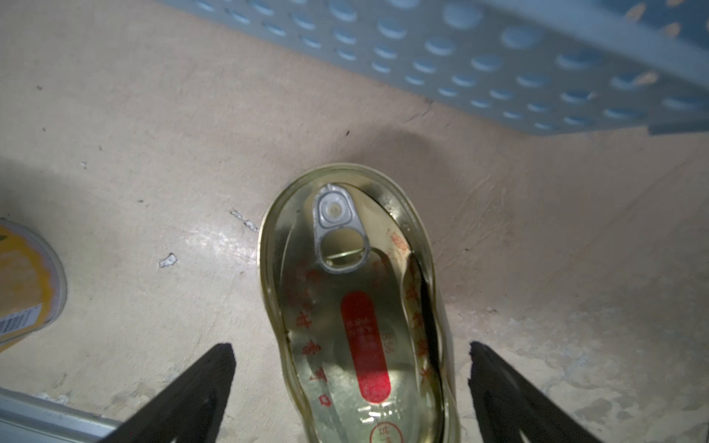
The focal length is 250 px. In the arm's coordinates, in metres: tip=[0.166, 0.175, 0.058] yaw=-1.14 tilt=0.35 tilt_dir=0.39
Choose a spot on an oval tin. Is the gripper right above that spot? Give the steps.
Oval tin: pixel (361, 306)
Spot straight below the gripper: (351, 346)
Gap right in the image ≈ 0.003 m
Gap up in the image ≈ 0.016 m
Image right, in the arm's axes = (cos(yaw), sin(yaw)) = (cos(-1.14), sin(-1.14)) = (0.418, -0.909)
Image up, in the arm's axes = (-sin(yaw), cos(yaw)) = (0.909, 0.418)
Move = gap right · image right + gap up · image up = 0.003 · (0.418, -0.909) + 0.016 · (0.909, 0.418) = (0.016, 0.004) m
Goal = tip + move = (0.166, 0.175) + (0.016, 0.004) = (0.182, 0.179) m
Length of the move = √(0.016² + 0.004²) = 0.016 m
Lined up (within 0.02 m)? 0.016 < 0.02, so yes
